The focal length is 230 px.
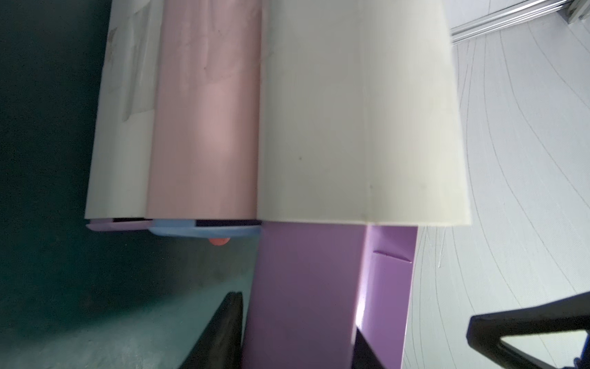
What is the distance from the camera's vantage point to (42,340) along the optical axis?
0.133m

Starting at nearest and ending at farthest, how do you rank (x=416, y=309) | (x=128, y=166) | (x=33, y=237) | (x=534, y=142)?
(x=128, y=166)
(x=33, y=237)
(x=534, y=142)
(x=416, y=309)

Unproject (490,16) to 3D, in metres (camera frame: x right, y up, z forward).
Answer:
(0.479, 0.387, 0.583)

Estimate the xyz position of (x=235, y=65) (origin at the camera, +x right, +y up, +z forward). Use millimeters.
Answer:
(-21, 39, 79)

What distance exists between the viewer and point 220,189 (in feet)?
0.256

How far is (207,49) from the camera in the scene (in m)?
0.079

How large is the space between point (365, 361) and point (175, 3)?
0.410ft

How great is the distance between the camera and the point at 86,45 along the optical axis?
16.2 cm

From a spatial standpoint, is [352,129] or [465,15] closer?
[352,129]

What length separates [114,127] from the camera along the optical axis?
0.311 ft

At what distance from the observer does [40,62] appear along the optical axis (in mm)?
140

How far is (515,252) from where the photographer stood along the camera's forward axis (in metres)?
0.564

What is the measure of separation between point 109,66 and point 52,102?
0.278 ft

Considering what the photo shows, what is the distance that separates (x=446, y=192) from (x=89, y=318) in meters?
0.218

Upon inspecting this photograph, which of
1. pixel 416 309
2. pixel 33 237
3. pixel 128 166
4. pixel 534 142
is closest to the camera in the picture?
pixel 128 166

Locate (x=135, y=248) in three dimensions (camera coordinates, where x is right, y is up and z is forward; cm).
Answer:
(-12.9, -4.8, 18.1)

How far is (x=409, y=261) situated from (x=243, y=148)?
0.724 feet

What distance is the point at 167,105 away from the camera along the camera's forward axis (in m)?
0.082

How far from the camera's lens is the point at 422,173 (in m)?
0.061

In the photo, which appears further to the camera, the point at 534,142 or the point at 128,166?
the point at 534,142

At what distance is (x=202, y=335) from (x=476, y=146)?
745mm

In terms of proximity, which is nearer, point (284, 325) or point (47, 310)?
point (284, 325)

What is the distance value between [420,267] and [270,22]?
732 mm
